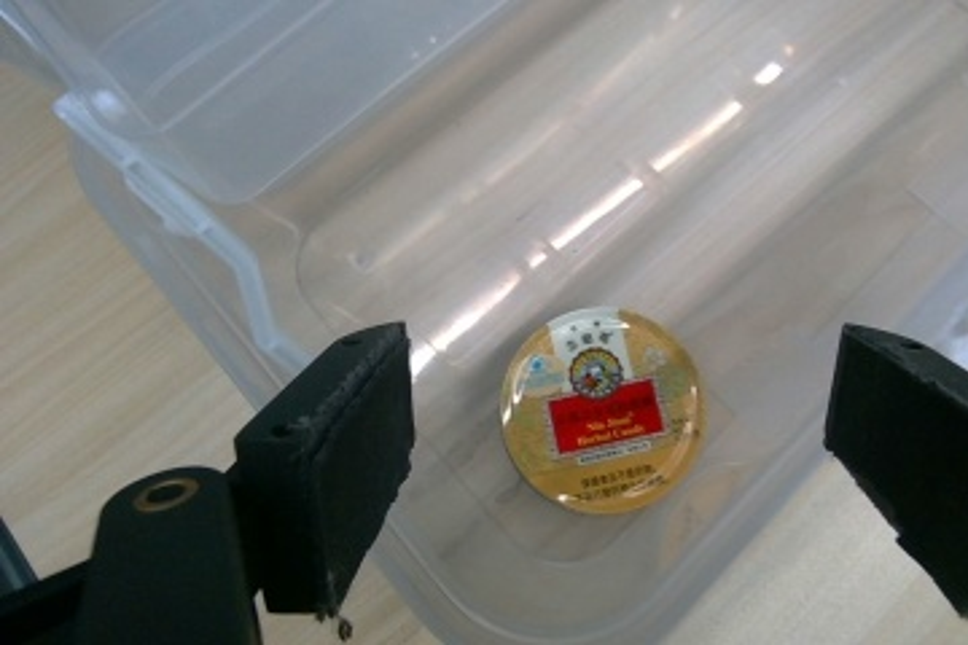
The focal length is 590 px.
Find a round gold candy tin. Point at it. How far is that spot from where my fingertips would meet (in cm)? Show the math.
Where the fingertips would meet: at (620, 361), depth ≈ 11.4 cm
Round gold candy tin: at (603, 396), depth ≈ 19.7 cm
Ahead = object depth - fingertip depth = 19.7 - 11.4 = 8.3 cm
Right of the fingertips ≈ 0.2 cm
Down from the fingertips ≈ 1.7 cm
Total distance = sqrt(ahead^2 + right^2 + down^2) = sqrt(8.3^2 + 0.2^2 + 1.7^2) = 8.5 cm
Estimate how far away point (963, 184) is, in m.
0.246
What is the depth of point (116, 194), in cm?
24.8
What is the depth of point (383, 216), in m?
0.245
